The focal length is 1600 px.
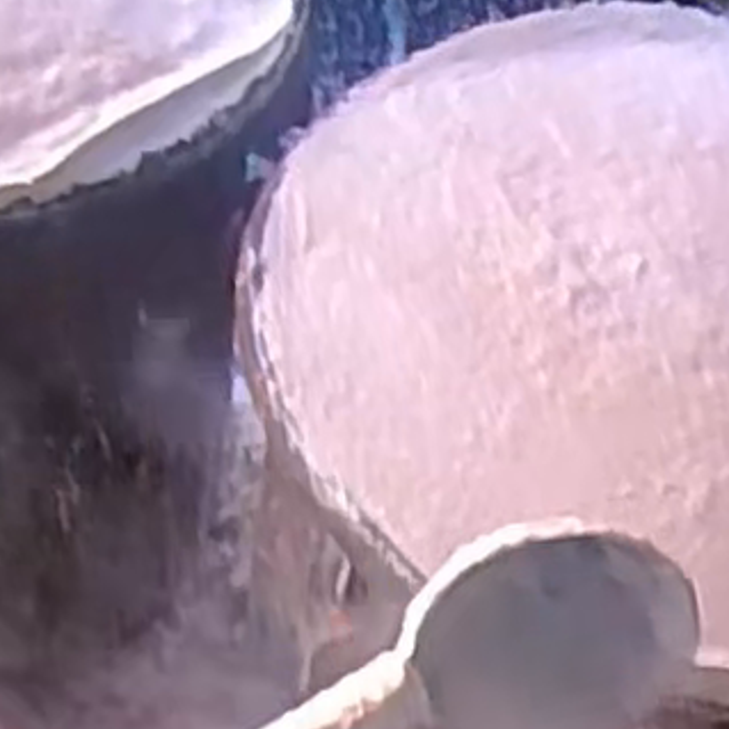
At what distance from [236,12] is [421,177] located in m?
0.141

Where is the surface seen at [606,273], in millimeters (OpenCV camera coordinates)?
(103, -39, 696)

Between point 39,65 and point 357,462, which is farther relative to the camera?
point 39,65

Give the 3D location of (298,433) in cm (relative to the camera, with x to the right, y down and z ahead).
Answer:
(-2.7, 2.7, 64.3)

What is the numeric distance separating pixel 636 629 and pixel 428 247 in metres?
0.246

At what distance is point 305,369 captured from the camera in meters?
0.659

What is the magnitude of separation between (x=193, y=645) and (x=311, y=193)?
24.5cm

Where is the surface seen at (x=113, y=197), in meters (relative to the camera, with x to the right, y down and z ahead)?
(-0.115, -0.076, 0.726)

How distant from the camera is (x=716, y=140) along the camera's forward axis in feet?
2.546

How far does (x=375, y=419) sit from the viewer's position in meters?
0.648

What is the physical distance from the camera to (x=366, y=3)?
188.9 cm

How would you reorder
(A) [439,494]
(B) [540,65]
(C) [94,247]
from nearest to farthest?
1. (A) [439,494]
2. (C) [94,247]
3. (B) [540,65]

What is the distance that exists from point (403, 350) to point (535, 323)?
0.057 metres

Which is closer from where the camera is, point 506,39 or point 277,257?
point 277,257

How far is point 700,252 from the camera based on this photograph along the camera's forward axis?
71.6 centimetres

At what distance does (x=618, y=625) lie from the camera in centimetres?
51.4

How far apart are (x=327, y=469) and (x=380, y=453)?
22 millimetres

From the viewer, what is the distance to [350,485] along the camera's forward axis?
2.086 ft

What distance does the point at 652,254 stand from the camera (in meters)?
0.708

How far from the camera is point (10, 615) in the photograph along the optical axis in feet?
2.666

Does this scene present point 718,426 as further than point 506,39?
No

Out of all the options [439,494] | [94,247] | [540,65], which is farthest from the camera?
[540,65]

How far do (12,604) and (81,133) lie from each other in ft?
0.814
